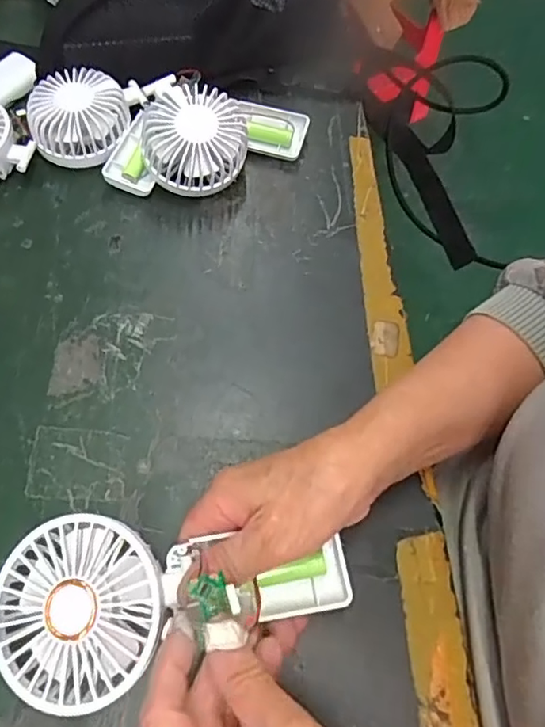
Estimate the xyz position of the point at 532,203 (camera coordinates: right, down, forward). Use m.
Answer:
(0.628, -0.404, 1.399)

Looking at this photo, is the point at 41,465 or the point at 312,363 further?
the point at 312,363

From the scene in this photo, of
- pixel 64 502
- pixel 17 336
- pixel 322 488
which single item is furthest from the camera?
pixel 17 336

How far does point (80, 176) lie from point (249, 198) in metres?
0.15

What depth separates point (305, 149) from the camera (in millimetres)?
471

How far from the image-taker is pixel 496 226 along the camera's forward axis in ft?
4.57

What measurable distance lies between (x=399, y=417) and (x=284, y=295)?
14.5cm

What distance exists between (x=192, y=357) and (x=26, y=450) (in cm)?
12.8

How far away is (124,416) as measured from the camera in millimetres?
374

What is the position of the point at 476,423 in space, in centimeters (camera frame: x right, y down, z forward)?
(11.3, 3.1, 34.0)

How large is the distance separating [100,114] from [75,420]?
0.25 m

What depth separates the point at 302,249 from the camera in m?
0.43

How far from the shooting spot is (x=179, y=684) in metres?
0.26

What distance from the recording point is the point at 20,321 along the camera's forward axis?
390 mm

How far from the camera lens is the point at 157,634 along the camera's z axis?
0.29m

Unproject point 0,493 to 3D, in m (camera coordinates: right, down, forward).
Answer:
(-0.176, 0.082, 0.349)

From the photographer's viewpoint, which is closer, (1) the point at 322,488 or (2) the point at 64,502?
(1) the point at 322,488

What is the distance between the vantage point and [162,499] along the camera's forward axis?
0.36m

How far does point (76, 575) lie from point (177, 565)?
0.05m

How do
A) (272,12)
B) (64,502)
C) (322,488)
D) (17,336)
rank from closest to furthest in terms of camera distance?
(322,488) → (64,502) → (17,336) → (272,12)

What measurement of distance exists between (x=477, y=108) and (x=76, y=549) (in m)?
0.51

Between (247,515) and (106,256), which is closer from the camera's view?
(247,515)

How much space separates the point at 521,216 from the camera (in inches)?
55.16
